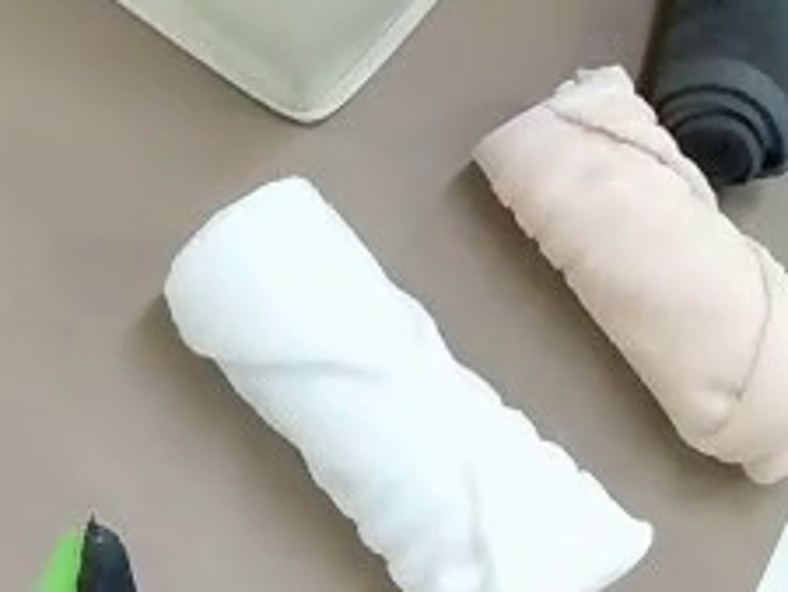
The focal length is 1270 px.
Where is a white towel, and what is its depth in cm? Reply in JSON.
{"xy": [474, 506], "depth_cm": 47.2}
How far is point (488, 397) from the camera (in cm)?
49.8
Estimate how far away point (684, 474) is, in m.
0.592
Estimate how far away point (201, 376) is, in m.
0.545
